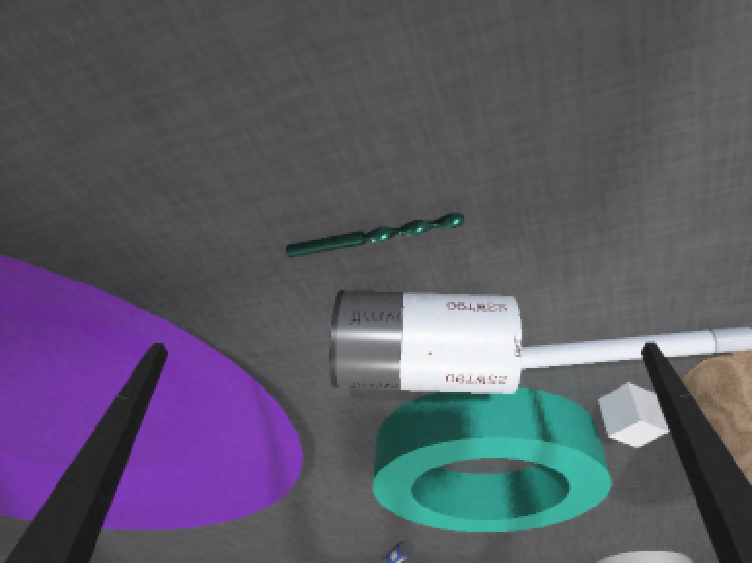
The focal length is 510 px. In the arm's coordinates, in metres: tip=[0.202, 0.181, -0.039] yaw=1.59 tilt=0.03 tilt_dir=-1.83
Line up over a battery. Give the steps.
Battery: at (425, 341)
Where the gripper would land: (411, 195)
Error right in the picture ≈ 0.005 m
Error up in the picture ≈ -0.038 m
Picture right, in the arm's axes = (cos(yaw), sin(yaw)) = (cos(1.59), sin(1.59)) = (-0.019, 1.000)
Picture up, in the arm's axes = (-sin(yaw), cos(yaw)) = (-1.000, -0.019)
Move = error right * picture right + error up * picture up = 0.005 * (-0.019, 1.000) + (-0.038) * (-1.000, -0.019) = (0.038, 0.006) m
New position = tip + move = (0.202, 0.181) + (0.038, 0.006) = (0.240, 0.187) m
Length of the move = sqrt(0.038^2 + 0.006^2) = 0.038 m
Lined up already (within 0.02 m)? 0.038 >= 0.02, so no
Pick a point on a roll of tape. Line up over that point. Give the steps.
Roll of tape: at (489, 433)
Where the gripper would land: (411, 195)
Error right in the picture ≈ 0.034 m
Error up in the picture ≈ -0.106 m
Picture right, in the arm's axes = (cos(yaw), sin(yaw)) = (cos(1.59), sin(1.59)) = (-0.019, 1.000)
Picture up, in the arm's axes = (-sin(yaw), cos(yaw)) = (-1.000, -0.019)
Move = error right * picture right + error up * picture up = 0.034 * (-0.019, 1.000) + (-0.106) * (-1.000, -0.019) = (0.105, 0.036) m
New position = tip + move = (0.202, 0.181) + (0.105, 0.036) = (0.307, 0.217) m
Length of the move = sqrt(0.105^2 + 0.036^2) = 0.111 m
Lined up already (within 0.02 m)? 0.111 >= 0.02, so no
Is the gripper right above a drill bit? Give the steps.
Drill bit: at (371, 236)
Where the gripper would land: (411, 195)
Error right in the picture ≈ -0.012 m
Error up in the picture ≈ -0.015 m
Picture right, in the arm's axes = (cos(yaw), sin(yaw)) = (cos(1.59), sin(1.59)) = (-0.019, 1.000)
Picture up, in the arm's axes = (-sin(yaw), cos(yaw)) = (-1.000, -0.019)
Move = error right * picture right + error up * picture up = -0.012 * (-0.019, 1.000) + (-0.015) * (-1.000, -0.019) = (0.015, -0.012) m
New position = tip + move = (0.202, 0.181) + (0.015, -0.012) = (0.217, 0.169) m
Length of the move = sqrt(0.015^2 + (-0.012)^2) = 0.019 m
Lined up (within 0.02 m)? 0.019 < 0.02, so yes
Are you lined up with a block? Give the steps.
Block: at (632, 415)
Where the gripper would land: (411, 195)
Error right in the picture ≈ 0.093 m
Error up in the picture ≈ -0.103 m
Picture right, in the arm's axes = (cos(yaw), sin(yaw)) = (cos(1.59), sin(1.59)) = (-0.019, 1.000)
Picture up, in the arm's axes = (-sin(yaw), cos(yaw)) = (-1.000, -0.019)
Move = error right * picture right + error up * picture up = 0.093 * (-0.019, 1.000) + (-0.103) * (-1.000, -0.019) = (0.101, 0.095) m
New position = tip + move = (0.202, 0.181) + (0.101, 0.095) = (0.303, 0.276) m
Length of the move = sqrt(0.101^2 + 0.095^2) = 0.139 m
Lined up (within 0.02 m)? 0.139 >= 0.02, so no
